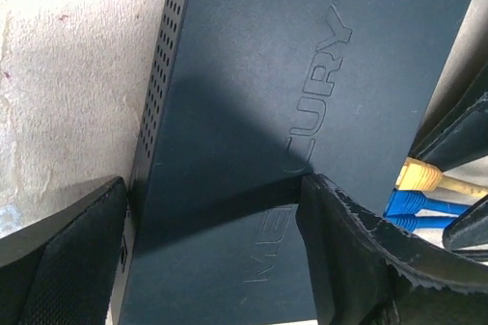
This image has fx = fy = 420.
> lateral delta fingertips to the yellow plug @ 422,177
About 8.8 cm right, I think.
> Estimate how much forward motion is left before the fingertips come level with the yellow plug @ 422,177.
About 2.0 cm along the axis.
